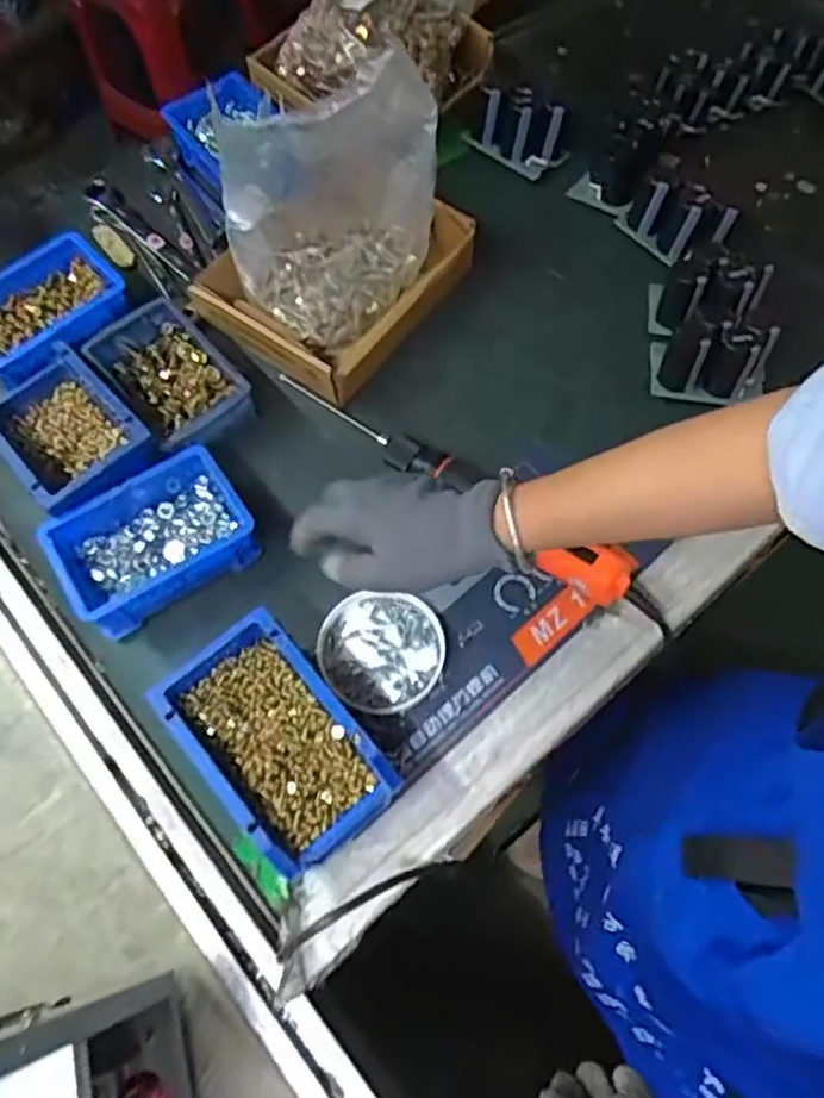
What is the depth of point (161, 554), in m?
0.584
